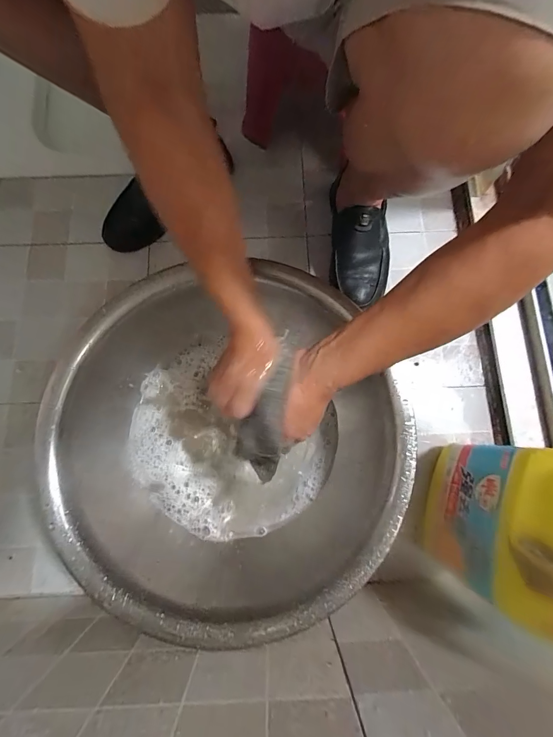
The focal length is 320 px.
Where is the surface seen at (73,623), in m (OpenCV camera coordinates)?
(-0.256, 0.322, 0.403)

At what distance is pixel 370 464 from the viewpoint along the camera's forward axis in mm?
451

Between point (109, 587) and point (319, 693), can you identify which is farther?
point (109, 587)

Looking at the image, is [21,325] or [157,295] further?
[21,325]

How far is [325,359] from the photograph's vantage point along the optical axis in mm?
343

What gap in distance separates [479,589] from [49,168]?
3.400 feet

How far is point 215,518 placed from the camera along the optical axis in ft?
1.639

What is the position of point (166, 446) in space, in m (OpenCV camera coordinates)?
(-0.178, 0.127, 0.517)

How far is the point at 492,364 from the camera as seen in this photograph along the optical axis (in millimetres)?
547

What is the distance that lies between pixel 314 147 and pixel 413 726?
2.585 ft

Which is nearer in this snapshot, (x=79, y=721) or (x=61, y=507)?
(x=79, y=721)

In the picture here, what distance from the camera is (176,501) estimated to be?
1.651 feet

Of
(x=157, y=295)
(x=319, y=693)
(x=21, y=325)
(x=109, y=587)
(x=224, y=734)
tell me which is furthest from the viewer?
(x=21, y=325)

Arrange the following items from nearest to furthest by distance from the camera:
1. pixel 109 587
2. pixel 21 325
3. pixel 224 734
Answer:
pixel 224 734
pixel 109 587
pixel 21 325

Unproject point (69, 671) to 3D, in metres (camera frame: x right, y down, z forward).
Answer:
(-0.215, 0.314, 0.331)

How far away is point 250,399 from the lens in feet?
1.143

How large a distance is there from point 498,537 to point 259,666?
0.928 feet

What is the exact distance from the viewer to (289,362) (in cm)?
35.7

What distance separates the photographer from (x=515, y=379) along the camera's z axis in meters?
0.534

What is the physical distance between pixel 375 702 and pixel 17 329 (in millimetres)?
725

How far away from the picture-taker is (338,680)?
0.995ft

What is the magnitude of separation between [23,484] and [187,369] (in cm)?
32.4

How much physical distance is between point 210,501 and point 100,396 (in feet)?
0.773
